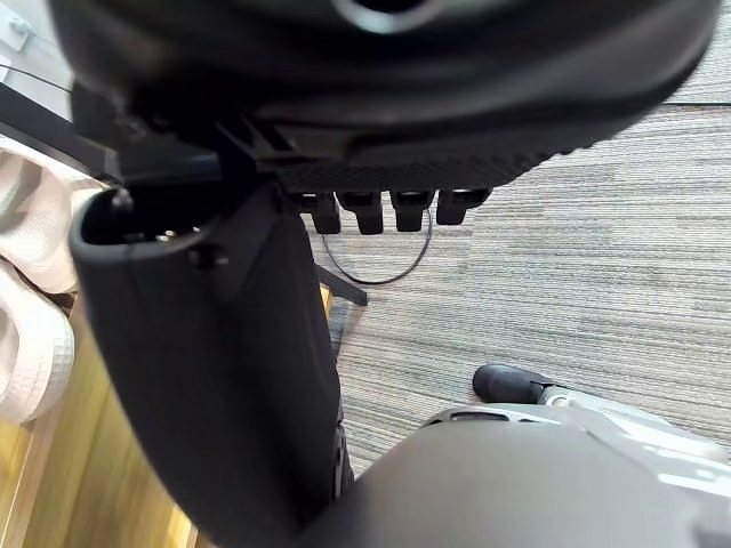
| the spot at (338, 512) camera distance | 73 millimeters |
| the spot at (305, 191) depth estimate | 72 millimeters |
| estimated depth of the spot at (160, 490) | 368 millimeters |
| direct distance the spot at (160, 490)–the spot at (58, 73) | 1102 millimeters |
